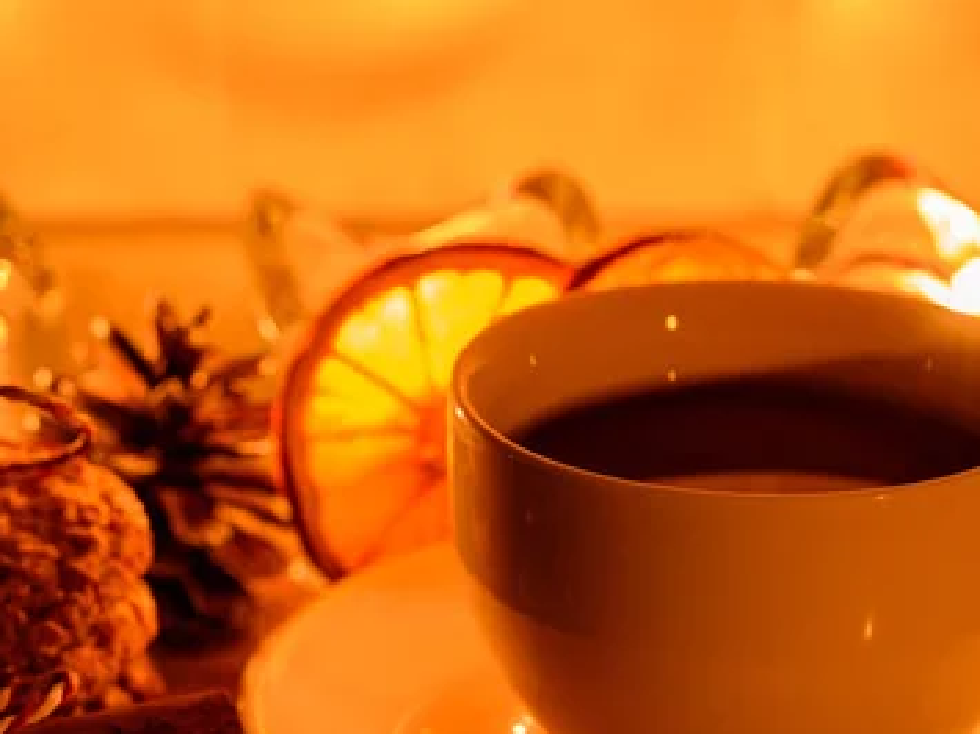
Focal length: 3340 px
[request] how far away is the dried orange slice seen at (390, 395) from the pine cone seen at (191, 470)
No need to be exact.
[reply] About 4 centimetres.
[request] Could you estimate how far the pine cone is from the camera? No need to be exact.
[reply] The depth is 56 centimetres.
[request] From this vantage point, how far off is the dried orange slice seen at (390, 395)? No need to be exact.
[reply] Looks like 55 centimetres.
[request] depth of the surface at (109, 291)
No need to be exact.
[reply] That's 68 centimetres.
